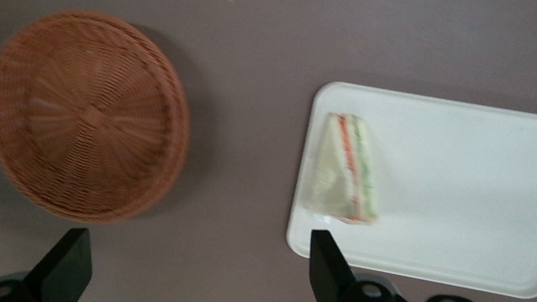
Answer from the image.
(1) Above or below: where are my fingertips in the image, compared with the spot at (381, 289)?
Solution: above
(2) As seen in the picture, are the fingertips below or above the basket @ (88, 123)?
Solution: below
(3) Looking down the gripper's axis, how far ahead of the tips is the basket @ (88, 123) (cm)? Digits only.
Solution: 38.7
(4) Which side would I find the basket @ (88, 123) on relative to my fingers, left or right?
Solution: left
